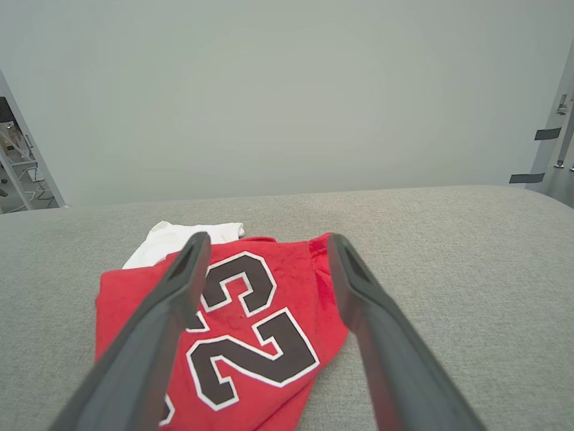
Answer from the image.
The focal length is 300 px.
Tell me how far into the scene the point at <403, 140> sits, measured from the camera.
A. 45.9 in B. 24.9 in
B
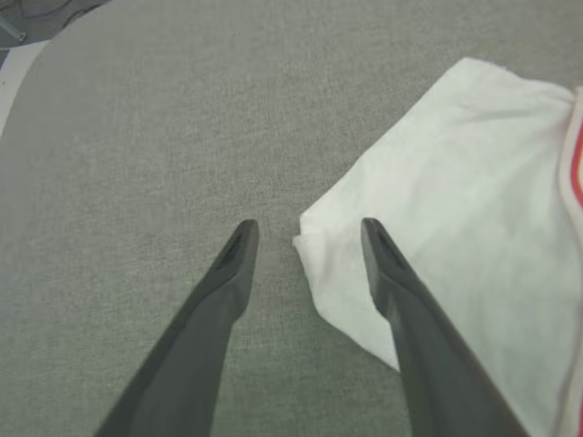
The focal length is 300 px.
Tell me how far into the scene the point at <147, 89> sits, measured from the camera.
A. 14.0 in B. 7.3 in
B
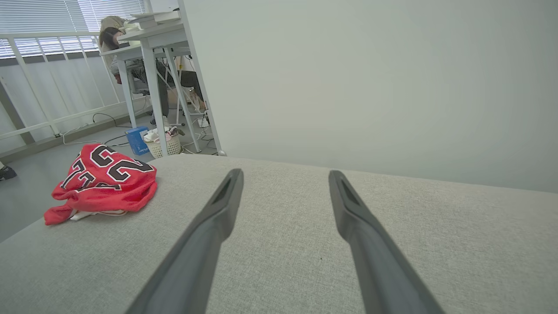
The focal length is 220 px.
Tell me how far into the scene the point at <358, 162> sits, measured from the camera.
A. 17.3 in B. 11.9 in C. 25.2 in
C
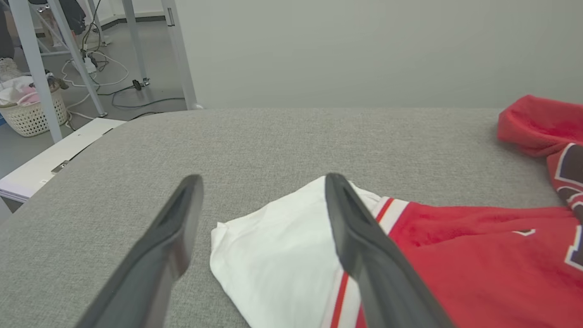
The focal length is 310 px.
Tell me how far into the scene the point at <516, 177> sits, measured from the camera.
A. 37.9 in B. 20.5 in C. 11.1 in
C
